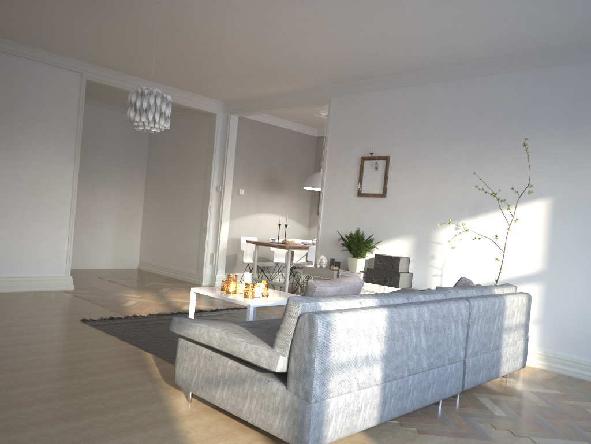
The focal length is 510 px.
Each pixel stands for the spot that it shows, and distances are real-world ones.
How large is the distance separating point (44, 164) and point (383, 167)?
3976 millimetres

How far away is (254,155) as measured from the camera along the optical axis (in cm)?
835

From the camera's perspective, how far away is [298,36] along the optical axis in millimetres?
4702

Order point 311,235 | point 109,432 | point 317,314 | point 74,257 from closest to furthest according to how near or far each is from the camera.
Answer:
point 317,314, point 109,432, point 74,257, point 311,235

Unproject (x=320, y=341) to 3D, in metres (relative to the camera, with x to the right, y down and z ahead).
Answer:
(0.11, 0.49, 2.24)

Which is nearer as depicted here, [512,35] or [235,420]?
[235,420]

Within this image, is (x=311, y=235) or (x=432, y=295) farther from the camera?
(x=311, y=235)

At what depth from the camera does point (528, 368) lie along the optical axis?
4440 mm

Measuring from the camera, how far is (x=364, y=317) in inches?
97.1

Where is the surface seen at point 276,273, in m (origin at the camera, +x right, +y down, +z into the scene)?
(-0.33, 0.76, 8.89)

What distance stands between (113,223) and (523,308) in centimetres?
692

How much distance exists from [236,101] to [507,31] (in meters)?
4.24

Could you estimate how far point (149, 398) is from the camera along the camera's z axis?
2965 millimetres

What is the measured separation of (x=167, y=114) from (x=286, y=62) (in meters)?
1.84

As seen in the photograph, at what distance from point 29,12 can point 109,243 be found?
4.70 metres

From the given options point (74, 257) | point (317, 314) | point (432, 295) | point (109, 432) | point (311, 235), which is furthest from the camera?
point (311, 235)

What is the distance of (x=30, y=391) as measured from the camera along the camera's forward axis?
9.51 ft

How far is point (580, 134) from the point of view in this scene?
172 inches

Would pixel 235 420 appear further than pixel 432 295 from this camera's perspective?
No

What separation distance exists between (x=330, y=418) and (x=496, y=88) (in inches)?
151

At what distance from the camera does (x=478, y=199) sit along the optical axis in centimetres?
497

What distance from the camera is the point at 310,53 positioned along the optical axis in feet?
16.9

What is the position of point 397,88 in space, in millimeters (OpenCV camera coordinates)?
(1138, -1567, 5683)
